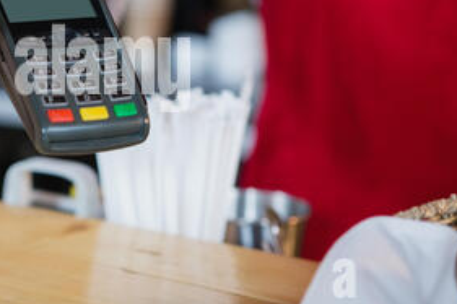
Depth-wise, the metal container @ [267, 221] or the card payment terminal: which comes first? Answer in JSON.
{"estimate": "card payment terminal"}
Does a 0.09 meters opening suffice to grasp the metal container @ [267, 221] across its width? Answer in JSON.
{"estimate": true}
